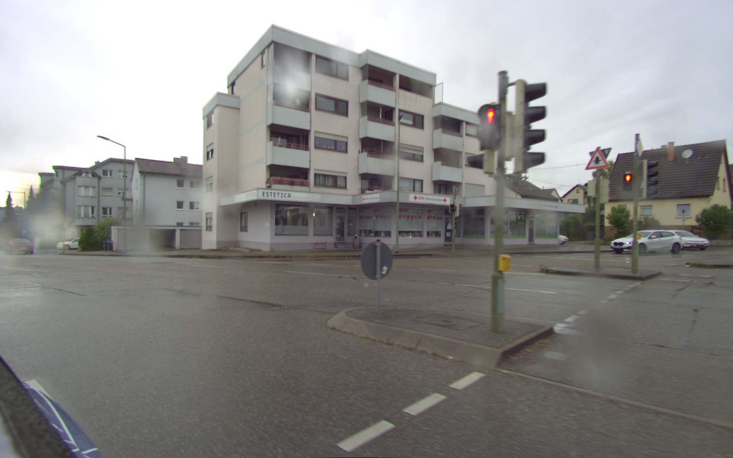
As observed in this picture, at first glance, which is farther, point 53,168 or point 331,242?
point 53,168

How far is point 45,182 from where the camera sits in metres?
66.4

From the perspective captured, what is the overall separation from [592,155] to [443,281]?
7566mm

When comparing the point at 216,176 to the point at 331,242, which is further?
the point at 216,176

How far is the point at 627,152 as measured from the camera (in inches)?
1760

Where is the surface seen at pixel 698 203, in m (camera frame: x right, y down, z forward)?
(32.10, -2.24, 36.27)

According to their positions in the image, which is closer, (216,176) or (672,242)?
(672,242)

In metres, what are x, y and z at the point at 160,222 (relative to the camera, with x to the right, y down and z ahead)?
(-24.42, -0.62, 46.49)

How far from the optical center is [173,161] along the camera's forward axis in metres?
53.0

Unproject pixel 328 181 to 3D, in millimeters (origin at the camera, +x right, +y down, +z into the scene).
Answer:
(-2467, -3475, 29234)

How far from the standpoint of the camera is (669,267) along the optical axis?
13.9 metres

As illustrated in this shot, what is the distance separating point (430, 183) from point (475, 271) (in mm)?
21208

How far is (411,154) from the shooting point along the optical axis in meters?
32.8

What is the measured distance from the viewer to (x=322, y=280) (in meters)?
11.1

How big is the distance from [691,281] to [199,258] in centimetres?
2302

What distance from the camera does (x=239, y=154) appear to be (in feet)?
105

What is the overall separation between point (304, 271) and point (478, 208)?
764 inches

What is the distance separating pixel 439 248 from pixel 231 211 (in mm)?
17168

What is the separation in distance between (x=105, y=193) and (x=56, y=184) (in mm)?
8517

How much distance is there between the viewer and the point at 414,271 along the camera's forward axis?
44.3ft

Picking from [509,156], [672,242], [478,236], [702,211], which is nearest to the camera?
[509,156]

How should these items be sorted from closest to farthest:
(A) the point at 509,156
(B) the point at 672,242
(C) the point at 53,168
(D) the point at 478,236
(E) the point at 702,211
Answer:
(A) the point at 509,156 → (B) the point at 672,242 → (D) the point at 478,236 → (E) the point at 702,211 → (C) the point at 53,168

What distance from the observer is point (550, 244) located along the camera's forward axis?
33667mm
